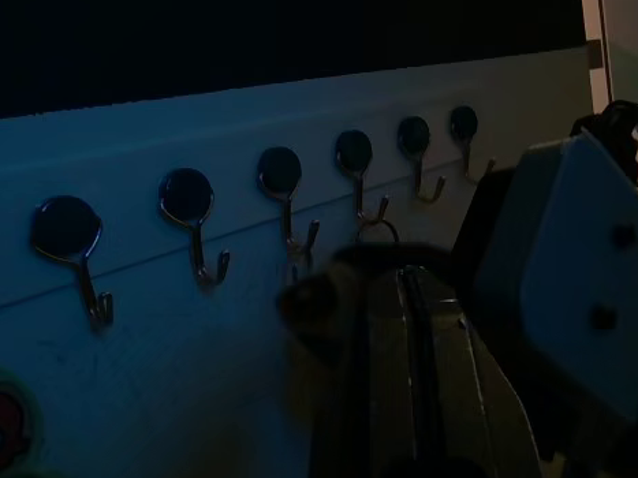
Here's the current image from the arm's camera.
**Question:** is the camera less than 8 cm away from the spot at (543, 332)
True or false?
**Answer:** false

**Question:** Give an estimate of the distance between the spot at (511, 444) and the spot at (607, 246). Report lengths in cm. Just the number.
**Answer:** 7

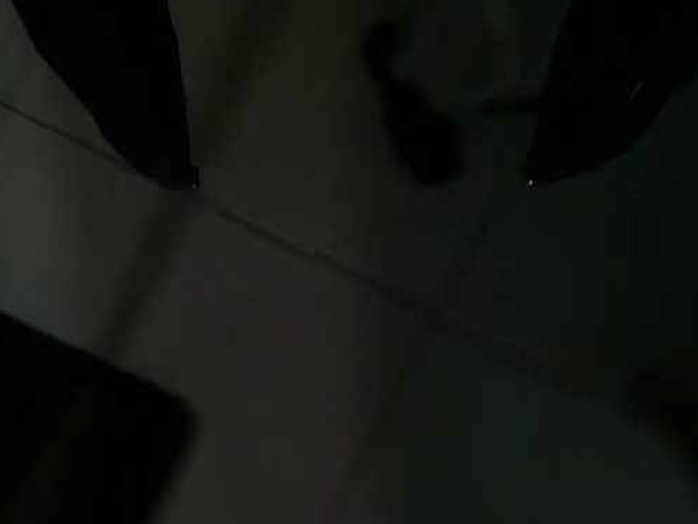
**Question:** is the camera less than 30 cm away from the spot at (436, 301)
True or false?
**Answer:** false

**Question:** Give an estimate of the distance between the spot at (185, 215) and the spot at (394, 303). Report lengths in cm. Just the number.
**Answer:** 27

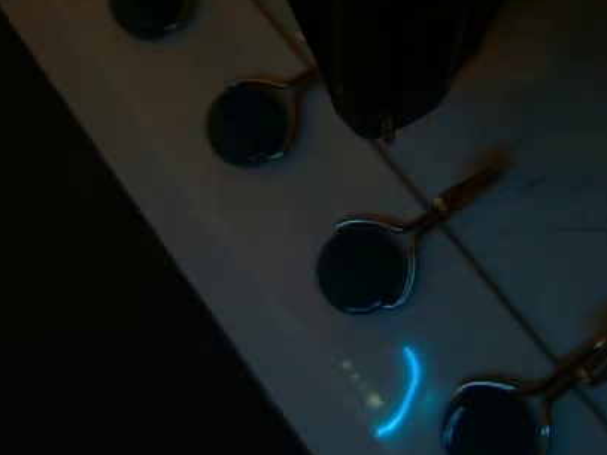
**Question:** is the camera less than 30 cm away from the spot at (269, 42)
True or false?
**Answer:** true

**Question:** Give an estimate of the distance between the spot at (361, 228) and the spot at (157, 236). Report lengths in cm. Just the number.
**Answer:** 5

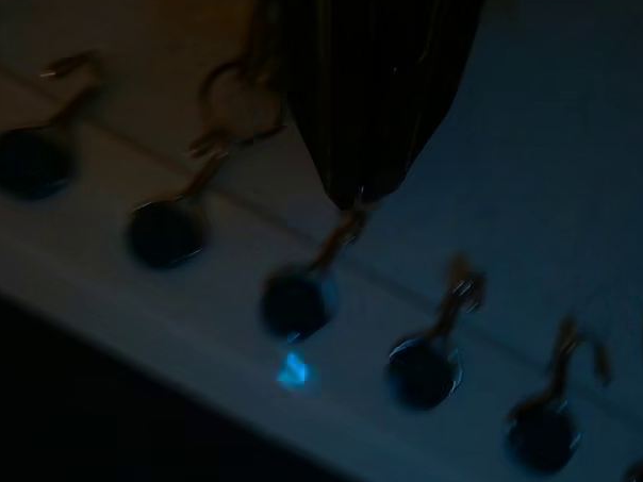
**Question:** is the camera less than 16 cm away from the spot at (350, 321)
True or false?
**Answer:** true

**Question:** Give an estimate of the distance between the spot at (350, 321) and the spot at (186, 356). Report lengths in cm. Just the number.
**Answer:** 5

